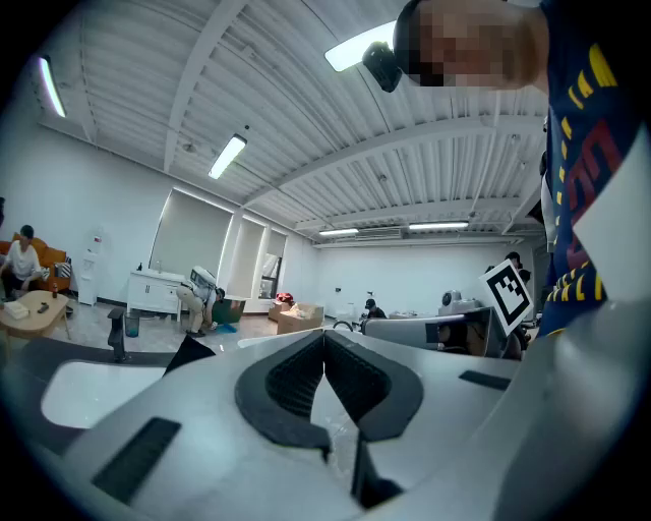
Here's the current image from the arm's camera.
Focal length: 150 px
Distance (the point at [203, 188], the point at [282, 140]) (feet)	7.4
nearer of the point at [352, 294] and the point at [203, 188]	point at [203, 188]
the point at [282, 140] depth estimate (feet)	5.8
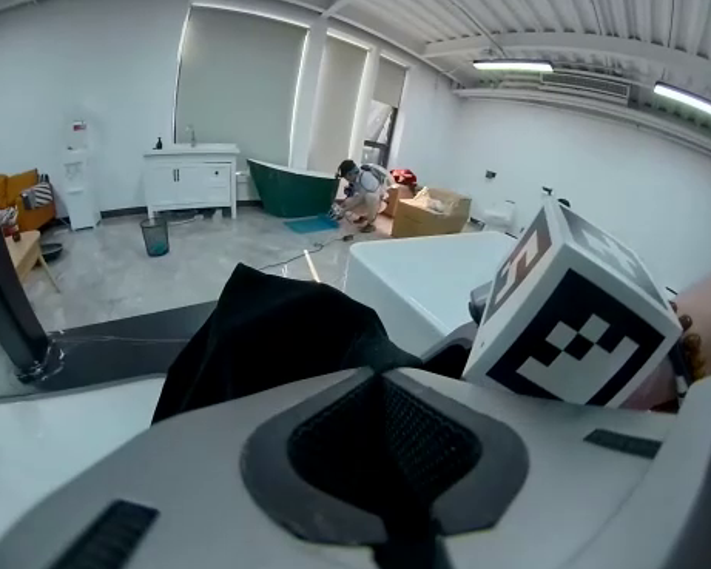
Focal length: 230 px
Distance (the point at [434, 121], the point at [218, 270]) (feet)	15.0
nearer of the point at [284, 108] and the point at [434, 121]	point at [284, 108]
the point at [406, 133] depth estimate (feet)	12.2
